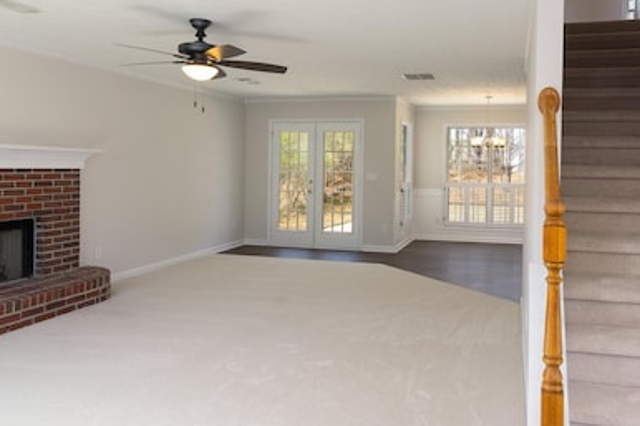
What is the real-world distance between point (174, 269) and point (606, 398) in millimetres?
5387

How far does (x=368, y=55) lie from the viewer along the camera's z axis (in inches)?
192

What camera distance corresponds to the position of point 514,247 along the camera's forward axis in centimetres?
796

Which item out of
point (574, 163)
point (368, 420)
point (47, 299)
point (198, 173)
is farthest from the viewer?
point (198, 173)

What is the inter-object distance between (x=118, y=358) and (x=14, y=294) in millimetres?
1391

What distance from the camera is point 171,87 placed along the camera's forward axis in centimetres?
679

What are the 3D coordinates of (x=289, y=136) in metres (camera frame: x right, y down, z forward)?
(-0.45, -1.21, 8.43)

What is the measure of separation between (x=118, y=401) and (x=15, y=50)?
3.35m

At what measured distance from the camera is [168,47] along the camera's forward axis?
4858 mm

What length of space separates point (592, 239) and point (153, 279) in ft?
15.7

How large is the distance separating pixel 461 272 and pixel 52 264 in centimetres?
425

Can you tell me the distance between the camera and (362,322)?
4467mm

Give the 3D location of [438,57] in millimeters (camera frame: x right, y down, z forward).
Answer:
(1126, -1475, 4821)

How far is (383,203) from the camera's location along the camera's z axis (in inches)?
313

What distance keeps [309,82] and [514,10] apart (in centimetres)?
359

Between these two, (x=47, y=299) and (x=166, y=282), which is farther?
(x=166, y=282)

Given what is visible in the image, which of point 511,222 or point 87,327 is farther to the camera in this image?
point 511,222

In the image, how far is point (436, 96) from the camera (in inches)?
300

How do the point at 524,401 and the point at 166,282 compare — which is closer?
the point at 524,401

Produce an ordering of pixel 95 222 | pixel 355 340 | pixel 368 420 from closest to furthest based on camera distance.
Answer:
pixel 368 420 → pixel 355 340 → pixel 95 222

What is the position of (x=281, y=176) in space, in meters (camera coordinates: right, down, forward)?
(-0.58, -0.59, 8.55)

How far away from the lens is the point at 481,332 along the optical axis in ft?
13.4

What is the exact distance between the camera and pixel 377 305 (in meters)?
4.96
